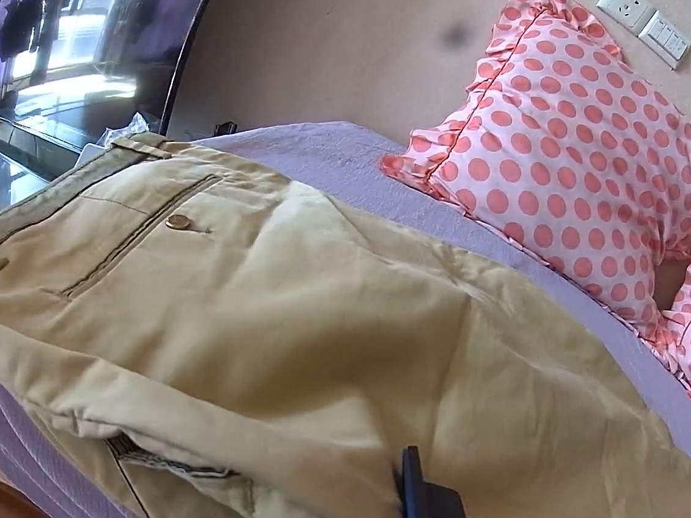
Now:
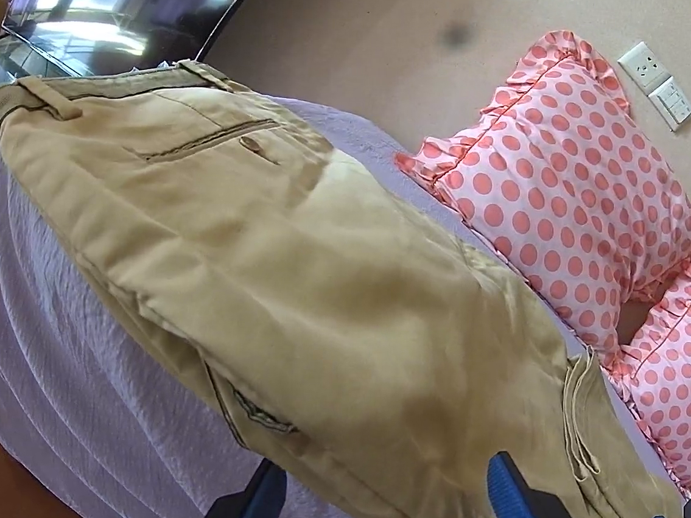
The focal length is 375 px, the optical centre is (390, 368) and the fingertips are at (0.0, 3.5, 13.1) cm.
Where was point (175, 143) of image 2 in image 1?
[98, 258]
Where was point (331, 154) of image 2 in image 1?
[287, 190]
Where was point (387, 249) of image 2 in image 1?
[330, 304]
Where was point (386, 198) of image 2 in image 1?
[342, 229]
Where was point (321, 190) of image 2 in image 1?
[261, 245]
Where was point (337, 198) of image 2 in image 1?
[277, 252]
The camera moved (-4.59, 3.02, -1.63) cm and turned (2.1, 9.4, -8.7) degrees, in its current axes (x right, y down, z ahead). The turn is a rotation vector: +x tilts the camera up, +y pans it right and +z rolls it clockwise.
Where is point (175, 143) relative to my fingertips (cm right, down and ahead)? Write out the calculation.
Match in image 1: (98, 258)
Lens distortion: too large to triangulate
Depth by eye: about 11.4 cm
Right of the camera: about -8.8 cm
Down from the camera: about -9.2 cm
Offset = (right, down, depth) - fingertips = (-8.8, -9.2, 11.4) - (0.0, 3.5, 13.1) = (-8.8, -12.7, -1.7) cm
Between the fingers? no
